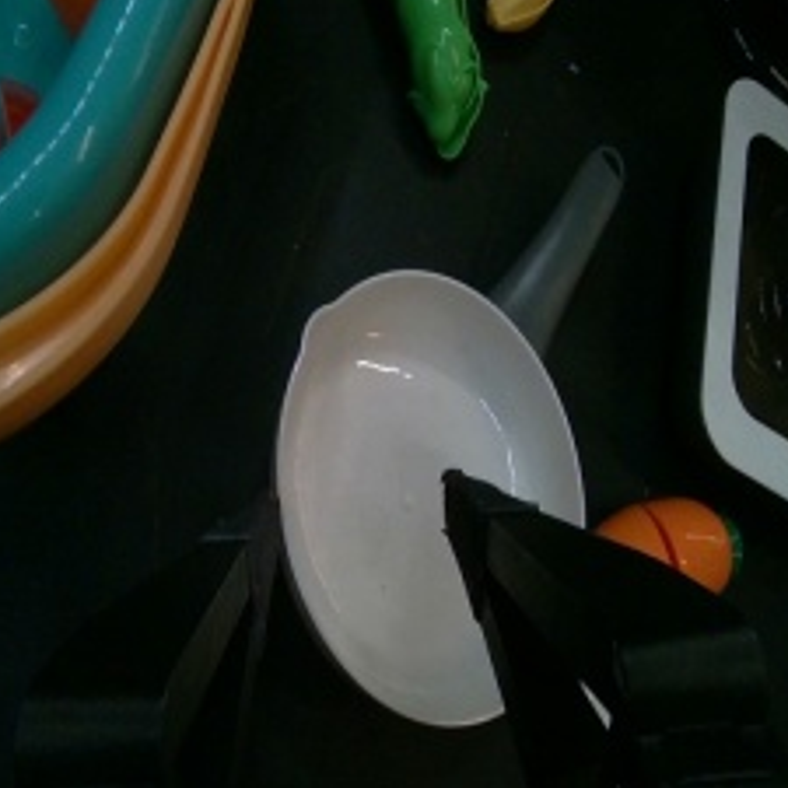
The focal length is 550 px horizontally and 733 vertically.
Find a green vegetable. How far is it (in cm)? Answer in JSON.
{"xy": [443, 57], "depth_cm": 25.2}
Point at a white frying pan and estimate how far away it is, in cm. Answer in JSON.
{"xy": [411, 443], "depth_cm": 23.0}
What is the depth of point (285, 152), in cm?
24.7
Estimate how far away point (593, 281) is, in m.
0.282
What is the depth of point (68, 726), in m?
0.069
